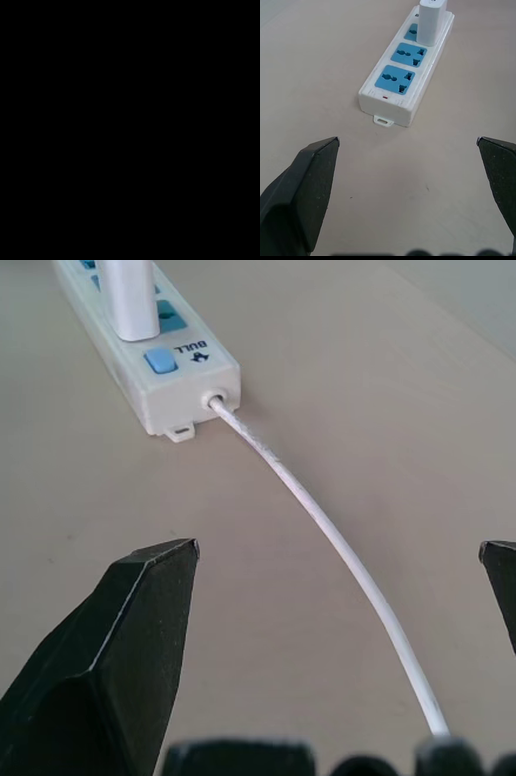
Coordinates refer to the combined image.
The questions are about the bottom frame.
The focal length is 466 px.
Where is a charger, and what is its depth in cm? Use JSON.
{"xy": [124, 284], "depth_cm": 23.4}
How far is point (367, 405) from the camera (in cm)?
32.4
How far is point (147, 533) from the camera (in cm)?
23.5
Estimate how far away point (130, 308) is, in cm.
24.5
